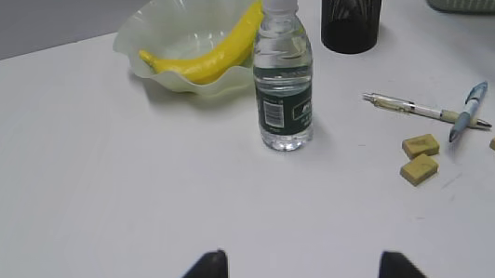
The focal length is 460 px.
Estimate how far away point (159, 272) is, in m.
0.40
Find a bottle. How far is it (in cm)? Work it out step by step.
Location: (282, 47)
Edges: (253, 65), (312, 65)
Apparent size = 312 − 253 = 59 px
Real size ≈ 5.5 cm
Depth = focal length × real size ÷ apparent size = 460 × 5.5 ÷ 59 = 42.9 cm
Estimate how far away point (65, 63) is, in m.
0.62
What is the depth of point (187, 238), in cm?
41.9
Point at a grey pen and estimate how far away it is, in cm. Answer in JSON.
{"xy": [478, 92], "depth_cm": 54.0}
